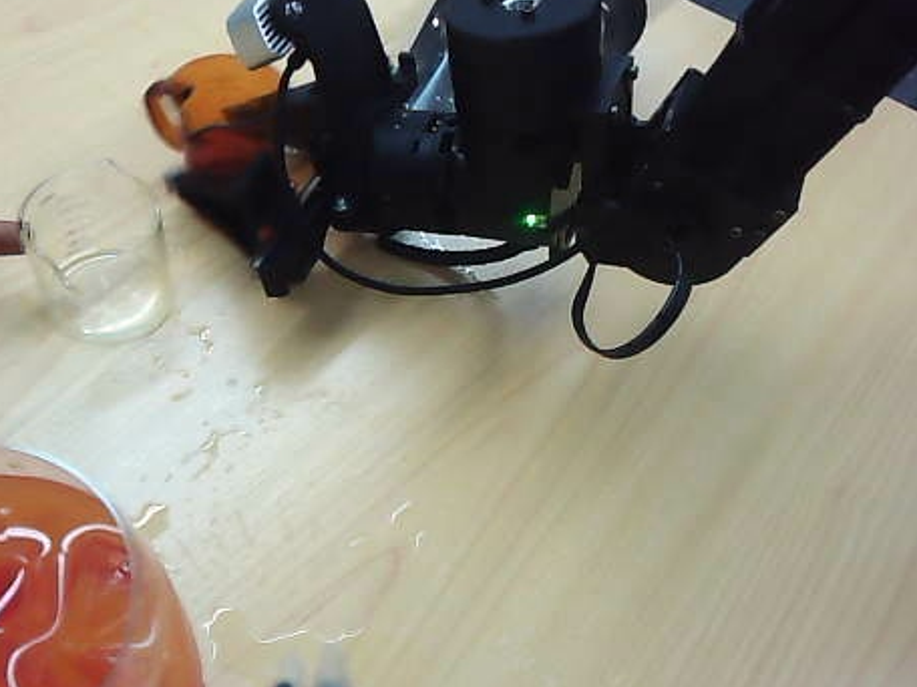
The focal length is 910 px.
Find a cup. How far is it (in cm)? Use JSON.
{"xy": [89, 221], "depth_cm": 47.3}
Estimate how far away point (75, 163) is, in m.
0.50
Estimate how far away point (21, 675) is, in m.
0.16
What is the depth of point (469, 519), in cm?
39.0
